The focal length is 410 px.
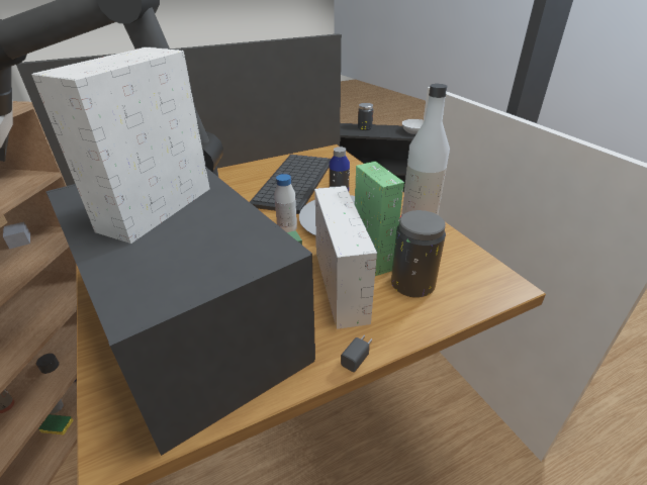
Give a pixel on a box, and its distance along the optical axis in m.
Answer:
[345,258], 0.574 m

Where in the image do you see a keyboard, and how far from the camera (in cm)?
[302,181], 104.9 cm

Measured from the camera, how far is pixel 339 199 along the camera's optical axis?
70.4 cm

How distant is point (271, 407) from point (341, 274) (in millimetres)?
204

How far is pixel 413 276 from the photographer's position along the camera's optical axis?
26.80 inches

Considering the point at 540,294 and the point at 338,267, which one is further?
the point at 540,294

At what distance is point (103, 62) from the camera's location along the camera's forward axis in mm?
463

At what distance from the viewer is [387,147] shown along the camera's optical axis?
2.045 metres

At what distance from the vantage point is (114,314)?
411mm

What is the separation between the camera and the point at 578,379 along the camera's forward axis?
1.131m

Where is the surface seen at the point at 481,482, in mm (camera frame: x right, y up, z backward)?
(505, -767, -1300)

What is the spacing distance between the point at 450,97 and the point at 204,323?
113.7 cm

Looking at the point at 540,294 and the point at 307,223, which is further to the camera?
the point at 307,223

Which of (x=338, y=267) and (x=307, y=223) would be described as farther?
(x=307, y=223)

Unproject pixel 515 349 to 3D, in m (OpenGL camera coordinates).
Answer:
(0.622, -0.346, -1.322)

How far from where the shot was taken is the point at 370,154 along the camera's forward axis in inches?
81.91

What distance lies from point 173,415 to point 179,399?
2.4 cm

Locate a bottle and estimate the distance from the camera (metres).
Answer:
[285,203], 0.840 metres

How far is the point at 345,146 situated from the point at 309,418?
1.291 m

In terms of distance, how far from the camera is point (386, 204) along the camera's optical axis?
2.222 feet
